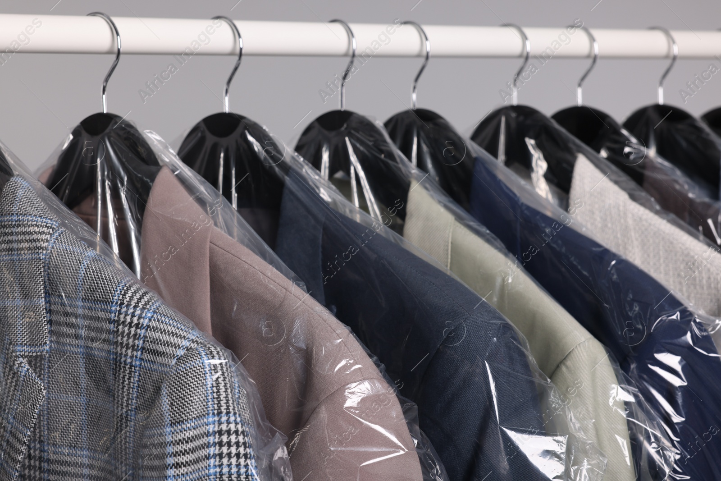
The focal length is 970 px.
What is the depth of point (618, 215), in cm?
88.6
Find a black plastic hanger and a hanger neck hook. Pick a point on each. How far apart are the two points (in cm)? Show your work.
Black plastic hanger: pixel (107, 169), depth ≈ 79.9 cm
Hanger neck hook: pixel (117, 55), depth ≈ 81.7 cm
Offset in the image plane ≈ 9.8 cm
Depth offset = 81.7 - 79.9 = 1.8 cm
Straight-line distance = √(offset in the image plane² + depth offset²) = √(9.8² + 1.8²) = 10.0 cm
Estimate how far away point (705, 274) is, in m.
0.82
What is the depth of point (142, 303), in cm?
63.0
